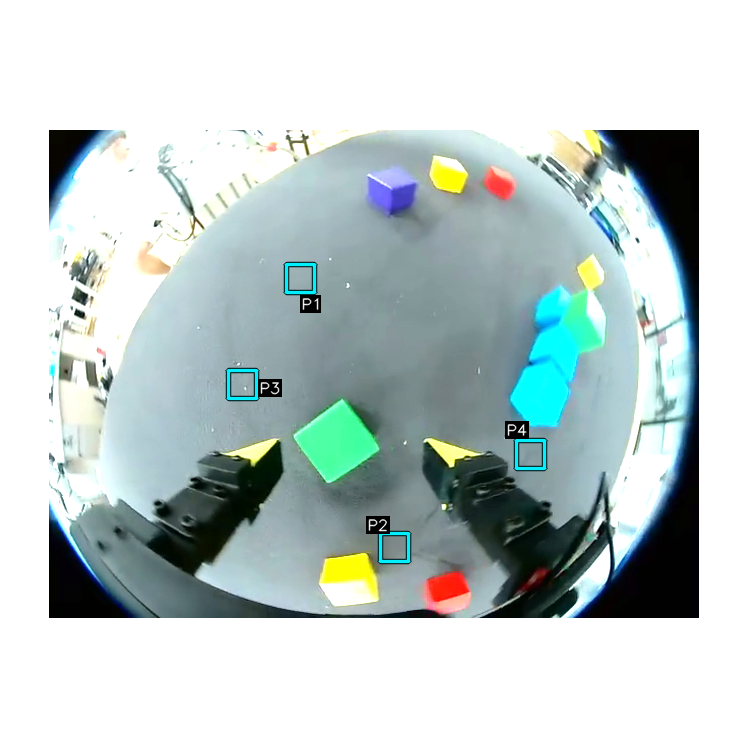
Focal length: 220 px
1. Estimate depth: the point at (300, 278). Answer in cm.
14.3 centimetres
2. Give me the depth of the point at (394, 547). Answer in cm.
10.9 centimetres
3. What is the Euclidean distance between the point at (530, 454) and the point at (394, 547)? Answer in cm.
12.4 centimetres
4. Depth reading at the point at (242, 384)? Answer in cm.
13.2 centimetres
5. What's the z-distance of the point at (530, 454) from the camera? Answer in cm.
11.6 centimetres
